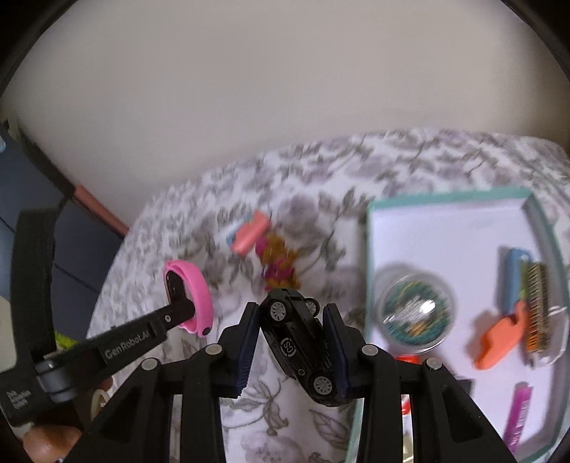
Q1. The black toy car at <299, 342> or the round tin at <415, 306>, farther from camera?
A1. The round tin

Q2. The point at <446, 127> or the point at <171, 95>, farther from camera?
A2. The point at <171, 95>

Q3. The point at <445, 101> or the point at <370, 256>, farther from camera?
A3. The point at <445, 101>

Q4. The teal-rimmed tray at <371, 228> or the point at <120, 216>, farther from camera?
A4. The point at <120, 216>

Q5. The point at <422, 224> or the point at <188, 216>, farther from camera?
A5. The point at <188, 216>

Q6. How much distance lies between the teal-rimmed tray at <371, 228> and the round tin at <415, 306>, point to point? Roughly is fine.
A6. 0.10m

